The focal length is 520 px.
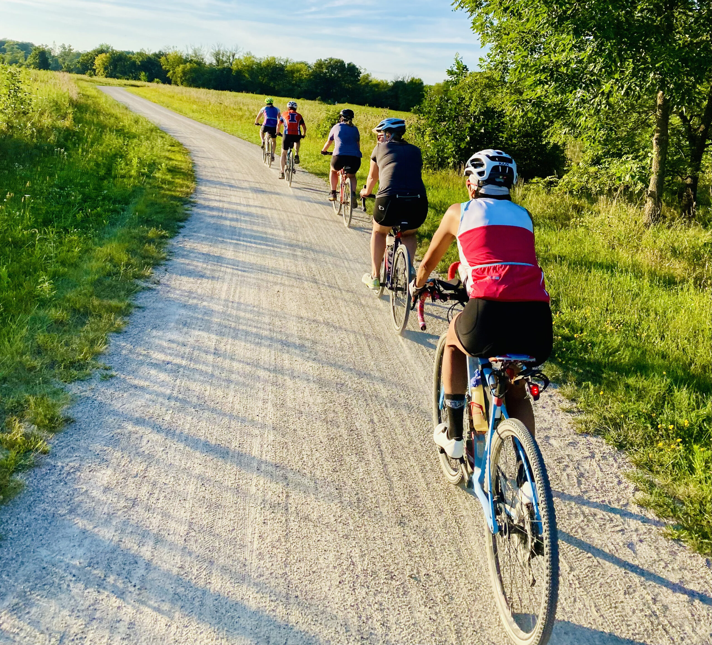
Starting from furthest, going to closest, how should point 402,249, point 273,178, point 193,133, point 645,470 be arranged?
point 193,133, point 273,178, point 402,249, point 645,470

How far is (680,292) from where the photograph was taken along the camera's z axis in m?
7.04

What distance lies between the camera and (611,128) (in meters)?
13.3

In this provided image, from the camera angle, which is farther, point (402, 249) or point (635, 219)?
point (635, 219)

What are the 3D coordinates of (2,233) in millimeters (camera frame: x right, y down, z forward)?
(-5217, -1321, 7719)

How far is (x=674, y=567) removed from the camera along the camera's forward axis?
3.03m

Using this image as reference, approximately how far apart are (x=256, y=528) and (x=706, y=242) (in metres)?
9.43

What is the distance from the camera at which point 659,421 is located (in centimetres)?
430

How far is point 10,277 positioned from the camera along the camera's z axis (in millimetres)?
6359

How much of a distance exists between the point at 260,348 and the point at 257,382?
69 centimetres

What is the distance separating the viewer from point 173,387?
4.52m

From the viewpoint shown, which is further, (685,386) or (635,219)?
(635,219)

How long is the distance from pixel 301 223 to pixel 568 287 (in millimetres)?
5461

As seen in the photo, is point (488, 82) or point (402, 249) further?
point (488, 82)

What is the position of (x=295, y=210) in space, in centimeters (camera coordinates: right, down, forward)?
(-134, -248, 1161)

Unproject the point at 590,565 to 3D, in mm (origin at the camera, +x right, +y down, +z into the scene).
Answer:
(1368, 1413, 3043)

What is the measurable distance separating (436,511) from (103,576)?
1952 millimetres

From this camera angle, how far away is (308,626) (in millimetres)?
2527

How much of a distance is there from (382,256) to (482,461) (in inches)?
163

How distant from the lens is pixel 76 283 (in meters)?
6.37

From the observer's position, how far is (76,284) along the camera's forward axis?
6.35m

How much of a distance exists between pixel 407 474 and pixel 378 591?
3.45 feet

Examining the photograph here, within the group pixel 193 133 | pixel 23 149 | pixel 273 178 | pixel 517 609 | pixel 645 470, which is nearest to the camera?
pixel 517 609
